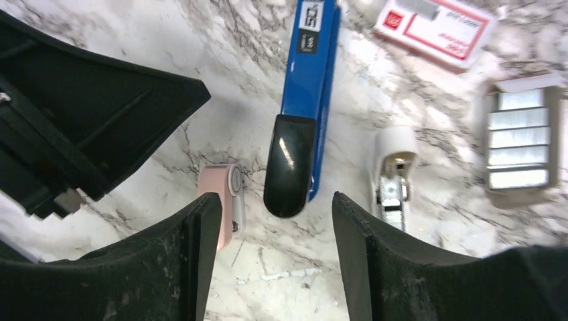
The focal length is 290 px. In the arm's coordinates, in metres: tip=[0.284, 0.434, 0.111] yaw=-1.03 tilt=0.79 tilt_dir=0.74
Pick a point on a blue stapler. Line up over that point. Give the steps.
Blue stapler: pixel (299, 135)
Going straight down, the gripper lands at: (286, 188)
Error right in the picture ~ 0.007 m
Error up in the picture ~ 0.033 m
Picture right, in the arm's axes = (cos(yaw), sin(yaw)) = (cos(-1.03), sin(-1.03)) = (0.515, -0.857)
Picture up, in the arm's axes = (-sin(yaw), cos(yaw)) = (0.857, 0.515)
Move = error right * picture right + error up * picture up = 0.007 * (0.515, -0.857) + 0.033 * (0.857, 0.515) = (0.032, 0.011) m
Target = tip + move = (0.284, 0.434) + (0.032, 0.011) = (0.316, 0.445) m
Length of the move = sqrt(0.032**2 + 0.011**2) = 0.034 m
Lined up to begin with (within 0.02 m)? 0.034 >= 0.02, so no
